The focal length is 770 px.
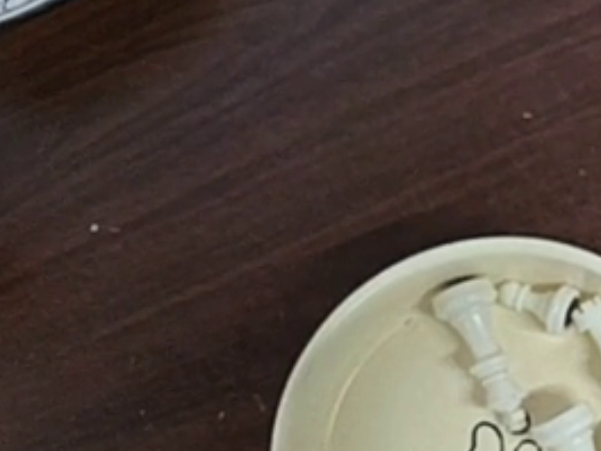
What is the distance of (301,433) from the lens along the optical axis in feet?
0.722

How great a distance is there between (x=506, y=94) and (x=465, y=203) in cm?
4.5

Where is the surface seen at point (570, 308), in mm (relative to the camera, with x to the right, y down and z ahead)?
(78, 26, 215)

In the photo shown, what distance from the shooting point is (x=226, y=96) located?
0.301m

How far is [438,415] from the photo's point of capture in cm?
22.6

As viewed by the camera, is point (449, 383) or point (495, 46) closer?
point (449, 383)

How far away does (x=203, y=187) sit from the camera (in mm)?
289

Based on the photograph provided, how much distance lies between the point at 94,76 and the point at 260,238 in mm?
113

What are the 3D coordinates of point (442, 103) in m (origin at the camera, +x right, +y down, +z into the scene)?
(0.052, -0.044, 0.273)

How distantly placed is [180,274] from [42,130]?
0.327ft

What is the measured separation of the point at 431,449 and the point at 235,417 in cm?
6.9

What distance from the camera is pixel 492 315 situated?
0.748ft

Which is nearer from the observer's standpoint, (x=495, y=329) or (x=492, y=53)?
(x=495, y=329)

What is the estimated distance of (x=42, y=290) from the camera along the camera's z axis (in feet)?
0.969

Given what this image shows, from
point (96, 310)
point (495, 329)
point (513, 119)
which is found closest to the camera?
point (495, 329)

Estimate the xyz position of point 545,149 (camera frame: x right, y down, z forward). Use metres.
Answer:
(0.085, -0.026, 0.256)

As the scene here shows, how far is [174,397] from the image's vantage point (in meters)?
0.265

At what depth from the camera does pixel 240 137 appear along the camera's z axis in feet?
0.959

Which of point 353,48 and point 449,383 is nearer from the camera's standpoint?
point 449,383

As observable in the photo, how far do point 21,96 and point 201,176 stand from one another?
0.350 feet

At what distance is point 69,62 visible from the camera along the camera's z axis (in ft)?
1.091

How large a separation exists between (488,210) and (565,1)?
0.300 ft

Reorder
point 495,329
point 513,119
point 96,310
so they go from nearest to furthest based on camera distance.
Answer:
point 495,329 → point 513,119 → point 96,310
